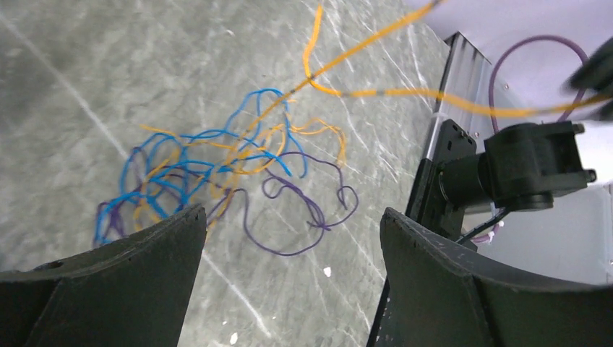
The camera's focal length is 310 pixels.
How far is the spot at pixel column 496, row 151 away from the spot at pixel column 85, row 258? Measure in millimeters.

It's about 360 mm.

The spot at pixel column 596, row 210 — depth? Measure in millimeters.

Roughly 651 mm from the viewpoint.

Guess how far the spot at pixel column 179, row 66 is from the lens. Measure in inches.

It's roughly 11.3 in from the lens.

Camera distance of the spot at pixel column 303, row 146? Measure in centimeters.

It's roughly 33.3 cm from the lens.

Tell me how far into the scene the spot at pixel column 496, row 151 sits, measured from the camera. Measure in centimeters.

It's 32.7 cm away.

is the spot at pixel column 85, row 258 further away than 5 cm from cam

Yes.

